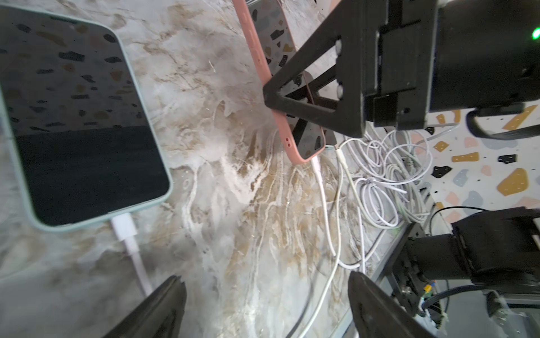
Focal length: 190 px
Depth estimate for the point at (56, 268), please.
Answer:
roughly 10.3 cm
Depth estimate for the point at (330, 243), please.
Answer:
roughly 23.1 cm
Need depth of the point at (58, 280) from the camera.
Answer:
roughly 10.2 cm
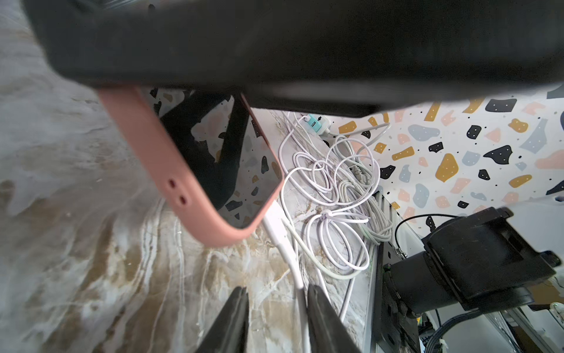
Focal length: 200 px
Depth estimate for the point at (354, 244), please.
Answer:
roughly 29.6 cm
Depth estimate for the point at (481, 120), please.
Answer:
roughly 43.0 cm
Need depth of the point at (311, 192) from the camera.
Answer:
roughly 30.9 cm
